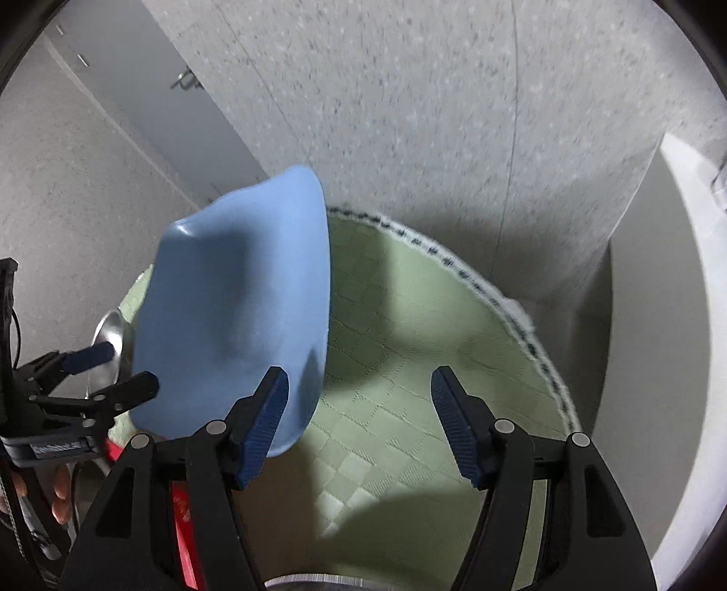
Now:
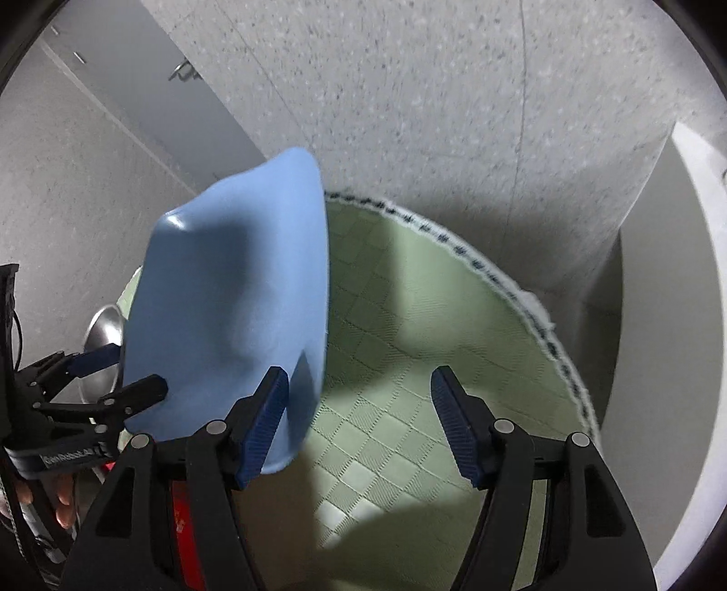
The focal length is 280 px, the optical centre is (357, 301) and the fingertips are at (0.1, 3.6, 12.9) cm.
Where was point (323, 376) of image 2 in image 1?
[324, 375]
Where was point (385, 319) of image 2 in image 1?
[379, 323]
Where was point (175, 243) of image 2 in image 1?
[183, 249]
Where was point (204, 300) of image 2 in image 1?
[211, 305]
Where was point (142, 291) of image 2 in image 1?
[152, 295]
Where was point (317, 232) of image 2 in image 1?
[319, 242]
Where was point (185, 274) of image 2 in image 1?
[193, 280]
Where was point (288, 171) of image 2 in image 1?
[292, 187]
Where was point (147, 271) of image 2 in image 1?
[157, 275]
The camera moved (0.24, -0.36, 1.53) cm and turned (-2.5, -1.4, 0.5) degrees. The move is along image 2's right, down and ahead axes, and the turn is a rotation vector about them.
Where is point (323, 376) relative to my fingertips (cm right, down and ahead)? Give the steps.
Match in image 1: (324, 375)
Lens distortion: small
With the camera's turn undone = (324, 375) rotated by (2.5, 1.4, -0.5) degrees = (332, 362)
Parallax in y = 362 - 376 = -14 px
Pixels from centre = 362 - 301 = 61 px
Depth = (focal length · move down - pixels from centre · move ahead) / parallax = (280 · (-0.36) - 61 · 1.53) / (-14) = (-100.8 - 93.33) / (-14) = -194.13 / (-14) = 13.9 cm
Right of the camera = (x - centre x) · depth / focal length = (323 - 357) · 13.9 / 280 = -1.7 cm
Down from the camera = (y - centre y) · depth / focal length = (376 - 301) · 13.9 / 280 = 3.7 cm
From the fingertips = (right, down, depth) - fingertips = (-1.7, 3.7, 13.9) - (0.1, 3.6, 12.9) = (-1.8, 0.1, 1.0) cm
Would the fingertips close on that exact spot? maybe
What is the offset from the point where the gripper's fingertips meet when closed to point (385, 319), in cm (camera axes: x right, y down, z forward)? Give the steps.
Match in image 1: (379, 323)
Lens distortion: small
With the camera's turn undone = (379, 323) rotated by (2.5, 1.4, -0.5) degrees = (386, 311)
Parallax in y = 311 - 319 = -8 px, too small to triangulate
Depth ≈ 14.1 cm
Right of the camera = (x - centre x) · depth / focal length = (385 - 357) · 14.1 / 280 = 1.4 cm
Down from the camera = (y - centre y) · depth / focal length = (319 - 301) · 14.1 / 280 = 0.9 cm
From the fingertips = (right, down, depth) - fingertips = (1.4, 0.9, 14.1) - (0.1, 3.6, 12.9) = (1.3, -2.7, 1.2) cm
Would the fingertips close on that exact spot? no
